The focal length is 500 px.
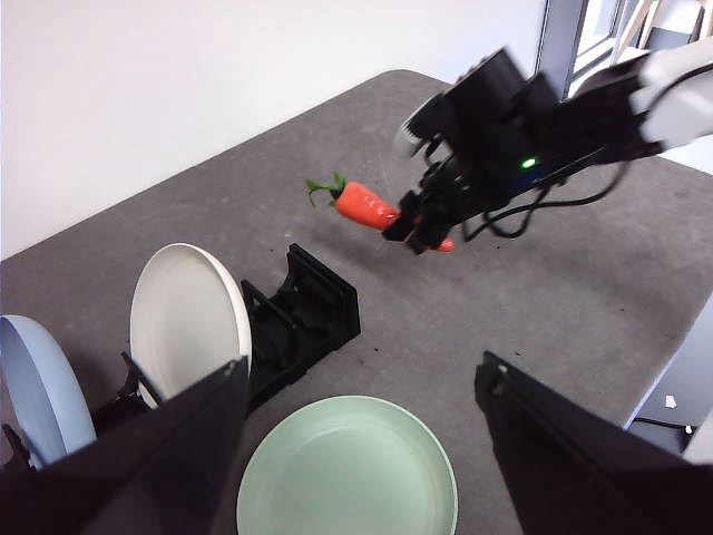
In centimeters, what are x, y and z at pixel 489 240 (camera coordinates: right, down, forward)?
(17.9, -4.0, 72.5)

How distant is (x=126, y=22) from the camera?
713 mm

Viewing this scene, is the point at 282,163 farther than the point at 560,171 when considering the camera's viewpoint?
Yes

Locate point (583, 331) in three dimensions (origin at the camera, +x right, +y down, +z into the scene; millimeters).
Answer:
(260, 75, 604)

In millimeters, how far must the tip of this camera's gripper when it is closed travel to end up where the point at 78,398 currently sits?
369

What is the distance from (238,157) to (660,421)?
3.804 feet

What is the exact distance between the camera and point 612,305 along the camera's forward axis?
0.629 meters

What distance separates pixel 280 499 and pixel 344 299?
0.712ft

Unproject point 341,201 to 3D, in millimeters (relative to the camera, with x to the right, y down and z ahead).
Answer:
(-28, -81, 612)

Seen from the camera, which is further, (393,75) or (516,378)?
(393,75)

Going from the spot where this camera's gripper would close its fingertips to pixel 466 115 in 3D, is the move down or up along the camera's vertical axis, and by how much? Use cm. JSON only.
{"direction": "up", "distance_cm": 16.0}

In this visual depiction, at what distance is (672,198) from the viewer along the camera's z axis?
769 mm

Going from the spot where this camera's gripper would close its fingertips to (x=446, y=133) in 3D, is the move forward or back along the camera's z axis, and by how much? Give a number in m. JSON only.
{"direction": "forward", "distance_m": 0.326}

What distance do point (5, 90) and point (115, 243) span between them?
0.239 metres

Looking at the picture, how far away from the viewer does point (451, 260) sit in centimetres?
70.1

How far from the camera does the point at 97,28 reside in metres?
0.690

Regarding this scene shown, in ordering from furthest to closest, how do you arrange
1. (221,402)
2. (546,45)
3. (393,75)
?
(546,45), (393,75), (221,402)

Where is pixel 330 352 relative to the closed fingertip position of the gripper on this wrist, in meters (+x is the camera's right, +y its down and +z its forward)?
(-0.041, 0.074, 0.470)

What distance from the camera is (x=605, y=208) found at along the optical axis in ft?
2.491

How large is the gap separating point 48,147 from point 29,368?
0.394 m

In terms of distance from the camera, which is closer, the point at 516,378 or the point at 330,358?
the point at 516,378

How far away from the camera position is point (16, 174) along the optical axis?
710 mm

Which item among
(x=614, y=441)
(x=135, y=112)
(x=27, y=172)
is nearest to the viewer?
(x=614, y=441)

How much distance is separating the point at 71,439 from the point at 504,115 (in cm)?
43.4

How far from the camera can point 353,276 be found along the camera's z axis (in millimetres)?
689

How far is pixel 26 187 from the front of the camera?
72.9 centimetres

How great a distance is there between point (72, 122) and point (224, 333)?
17.98 inches
